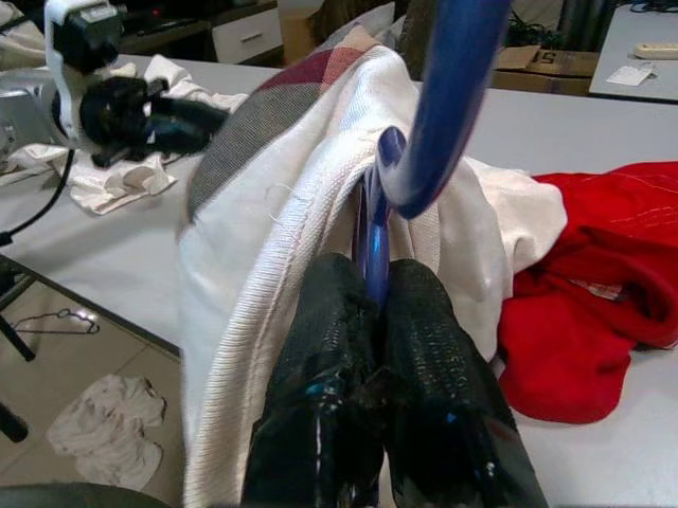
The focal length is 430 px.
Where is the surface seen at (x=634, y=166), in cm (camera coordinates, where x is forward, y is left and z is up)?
(47.2, -32.5, 9.5)

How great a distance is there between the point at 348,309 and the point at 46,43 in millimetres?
367

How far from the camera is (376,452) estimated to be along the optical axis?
0.201ft

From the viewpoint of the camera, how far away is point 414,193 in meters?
0.061

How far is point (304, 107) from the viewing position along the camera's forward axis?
177 mm

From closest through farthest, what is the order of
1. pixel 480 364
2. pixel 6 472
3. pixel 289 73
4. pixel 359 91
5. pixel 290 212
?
pixel 480 364 → pixel 290 212 → pixel 359 91 → pixel 289 73 → pixel 6 472

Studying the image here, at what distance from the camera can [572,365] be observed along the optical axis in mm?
295

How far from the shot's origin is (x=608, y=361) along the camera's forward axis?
0.299m

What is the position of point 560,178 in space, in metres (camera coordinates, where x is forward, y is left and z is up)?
(0.472, -0.244, 0.082)

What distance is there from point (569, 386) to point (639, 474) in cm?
5.8

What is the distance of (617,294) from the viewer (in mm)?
331

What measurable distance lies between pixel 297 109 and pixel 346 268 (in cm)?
11.7

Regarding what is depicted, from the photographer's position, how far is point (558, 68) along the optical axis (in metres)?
1.302

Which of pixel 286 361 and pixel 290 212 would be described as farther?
pixel 290 212

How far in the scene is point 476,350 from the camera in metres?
0.066

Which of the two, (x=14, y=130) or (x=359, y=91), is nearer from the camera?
(x=359, y=91)

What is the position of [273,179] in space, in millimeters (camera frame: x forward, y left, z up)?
(161, 25, 27)

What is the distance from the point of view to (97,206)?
1.833 ft

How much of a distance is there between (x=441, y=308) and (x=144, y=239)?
504 mm

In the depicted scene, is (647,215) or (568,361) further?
(647,215)

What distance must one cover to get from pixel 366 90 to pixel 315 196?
2.78 inches

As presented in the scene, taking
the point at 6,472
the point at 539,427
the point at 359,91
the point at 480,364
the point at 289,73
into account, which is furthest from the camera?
the point at 6,472

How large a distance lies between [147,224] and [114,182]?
3.74 inches
